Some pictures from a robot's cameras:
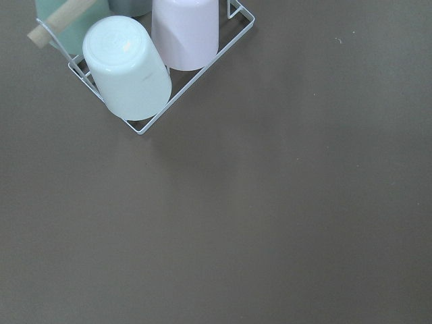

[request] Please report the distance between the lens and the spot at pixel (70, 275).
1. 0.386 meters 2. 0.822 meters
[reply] 1.
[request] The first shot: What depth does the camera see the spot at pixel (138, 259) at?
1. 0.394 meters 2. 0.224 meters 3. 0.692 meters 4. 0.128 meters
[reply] 1.
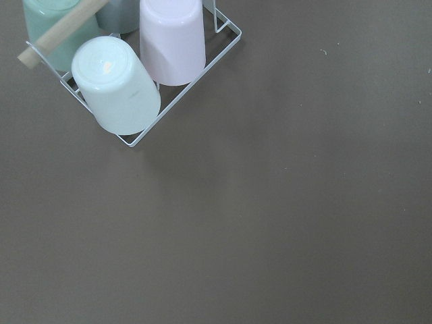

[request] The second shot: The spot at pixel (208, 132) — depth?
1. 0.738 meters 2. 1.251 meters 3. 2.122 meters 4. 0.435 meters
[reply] 4.
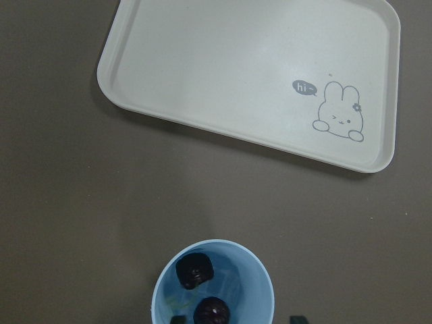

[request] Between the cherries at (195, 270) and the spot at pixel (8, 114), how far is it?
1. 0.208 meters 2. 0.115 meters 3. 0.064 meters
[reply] 1.
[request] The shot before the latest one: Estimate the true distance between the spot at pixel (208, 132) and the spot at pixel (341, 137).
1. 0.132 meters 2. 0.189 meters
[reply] 2.
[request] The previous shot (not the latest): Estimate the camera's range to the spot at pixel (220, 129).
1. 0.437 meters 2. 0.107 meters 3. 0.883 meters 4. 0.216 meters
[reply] 1.
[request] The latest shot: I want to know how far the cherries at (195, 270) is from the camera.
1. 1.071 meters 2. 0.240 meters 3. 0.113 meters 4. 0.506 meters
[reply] 2.
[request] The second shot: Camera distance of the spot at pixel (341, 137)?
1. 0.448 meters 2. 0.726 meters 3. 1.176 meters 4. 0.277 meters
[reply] 1.
